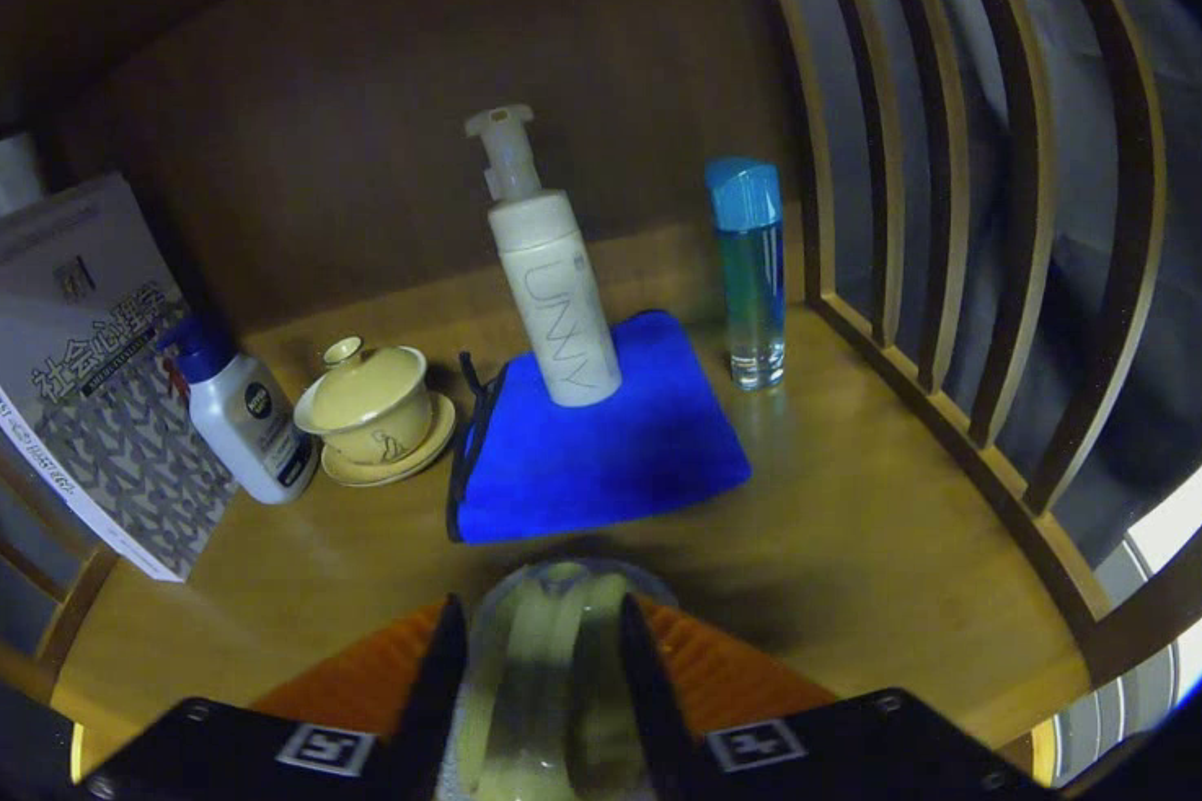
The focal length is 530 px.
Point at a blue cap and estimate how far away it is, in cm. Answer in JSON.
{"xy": [199, 348], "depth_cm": 24.9}
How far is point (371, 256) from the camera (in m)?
0.340
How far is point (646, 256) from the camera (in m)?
0.345
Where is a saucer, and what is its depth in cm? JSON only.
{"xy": [402, 467], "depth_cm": 28.6}
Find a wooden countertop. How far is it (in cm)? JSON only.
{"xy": [865, 537], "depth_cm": 18.6}
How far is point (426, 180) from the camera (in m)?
0.309
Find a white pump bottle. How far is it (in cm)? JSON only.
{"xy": [553, 292], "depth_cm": 26.6}
